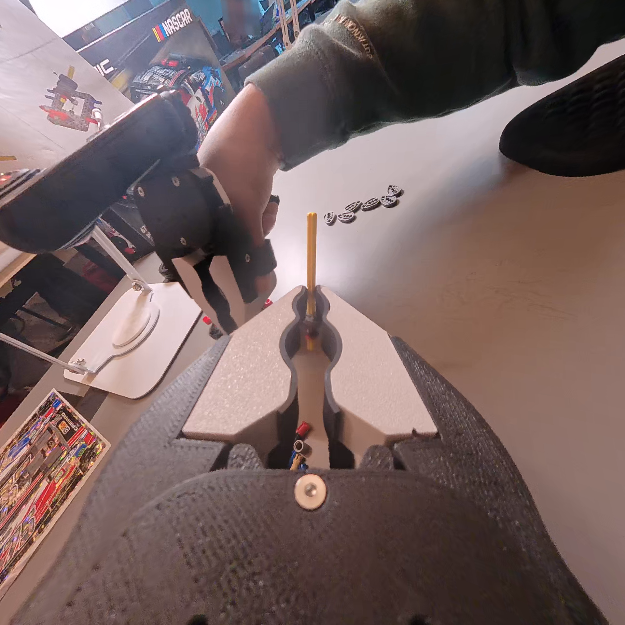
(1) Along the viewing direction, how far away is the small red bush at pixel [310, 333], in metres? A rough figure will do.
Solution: Roughly 0.21m
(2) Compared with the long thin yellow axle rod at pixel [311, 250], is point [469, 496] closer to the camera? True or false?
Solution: True
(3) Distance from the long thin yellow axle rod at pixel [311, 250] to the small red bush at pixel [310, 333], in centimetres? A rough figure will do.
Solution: Roughly 9cm
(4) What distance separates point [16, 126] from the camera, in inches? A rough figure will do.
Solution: Roughly 10in
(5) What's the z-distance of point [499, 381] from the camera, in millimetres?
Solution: Roughly 159mm
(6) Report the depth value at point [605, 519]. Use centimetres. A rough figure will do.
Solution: Roughly 11cm
